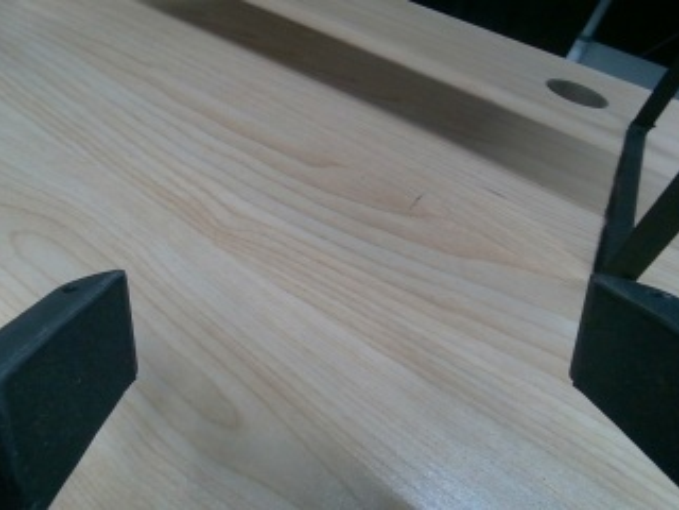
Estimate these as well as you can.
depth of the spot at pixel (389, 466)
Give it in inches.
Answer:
5.1 in
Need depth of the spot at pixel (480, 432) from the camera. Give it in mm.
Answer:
144 mm
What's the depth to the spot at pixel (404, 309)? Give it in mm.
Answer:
173 mm
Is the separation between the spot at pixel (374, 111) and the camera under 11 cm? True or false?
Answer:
False
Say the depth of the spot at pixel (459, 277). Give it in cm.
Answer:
19.1 cm
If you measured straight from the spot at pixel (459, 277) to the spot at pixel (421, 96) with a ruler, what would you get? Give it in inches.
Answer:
6.5 in
